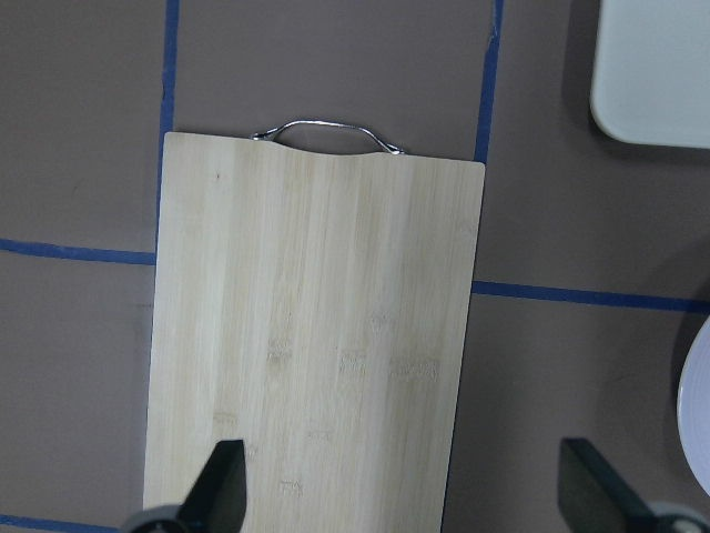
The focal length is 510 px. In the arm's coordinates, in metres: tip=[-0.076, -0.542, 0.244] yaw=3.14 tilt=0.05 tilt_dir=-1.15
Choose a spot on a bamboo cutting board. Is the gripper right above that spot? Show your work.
Bamboo cutting board: at (314, 274)
Spot straight below the gripper: (383, 322)
Error right in the picture ≈ -0.052 m
Error up in the picture ≈ 0.039 m
Picture right, in the arm's axes = (cos(yaw), sin(yaw)) = (cos(3.14), sin(3.14)) = (-1.000, 0.002)
Picture up, in the arm's axes = (-sin(yaw), cos(yaw)) = (-0.002, -1.000)
Move = error right × picture right + error up × picture up = -0.052 × (-1.000, 0.002) + 0.039 × (-0.002, -1.000) = (0.052, -0.039) m
Goal = tip + move = (-0.076, -0.542) + (0.052, -0.039) = (-0.024, -0.581) m
Distance to move = √(0.052² + (-0.039)²) = 0.065 m
Lined up (within 0.02 m)? 0.065 ≥ 0.02, so no
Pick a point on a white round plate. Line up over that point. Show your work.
White round plate: at (693, 391)
Spot straight below the gripper: (383, 322)
Error right in the picture ≈ 0.224 m
Error up in the picture ≈ -0.051 m
Picture right, in the arm's axes = (cos(yaw), sin(yaw)) = (cos(3.14), sin(3.14)) = (-1.000, 0.002)
Picture up, in the arm's axes = (-sin(yaw), cos(yaw)) = (-0.002, -1.000)
Move = error right × picture right + error up × picture up = 0.224 × (-1.000, 0.002) + (-0.051) × (-0.002, -1.000) = (-0.224, 0.051) m
Goal = tip + move = (-0.076, -0.542) + (-0.224, 0.051) = (-0.300, -0.491) m
Distance to move = √((-0.224)² + 0.051²) = 0.230 m
Lined up already (within 0.02 m)? 0.230 ≥ 0.02, so no
